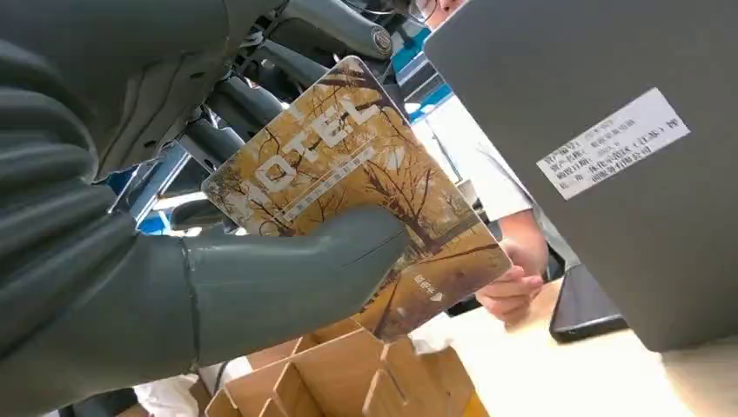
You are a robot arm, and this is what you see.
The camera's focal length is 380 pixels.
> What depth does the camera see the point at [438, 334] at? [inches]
~8.1 in
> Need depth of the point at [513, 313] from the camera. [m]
~0.437 m
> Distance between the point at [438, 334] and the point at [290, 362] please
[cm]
~11.6 cm
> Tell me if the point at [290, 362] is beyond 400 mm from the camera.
nope
